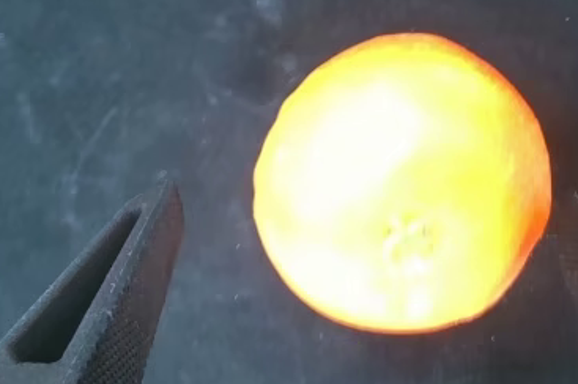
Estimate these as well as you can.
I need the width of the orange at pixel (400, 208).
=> 6.7 centimetres
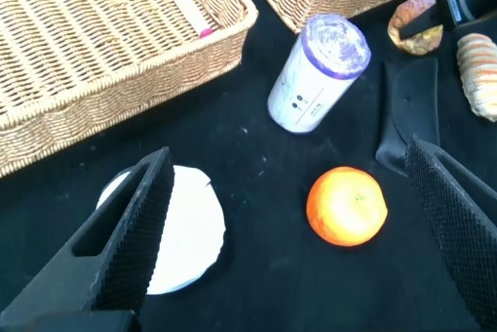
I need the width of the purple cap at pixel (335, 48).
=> 6.1 centimetres
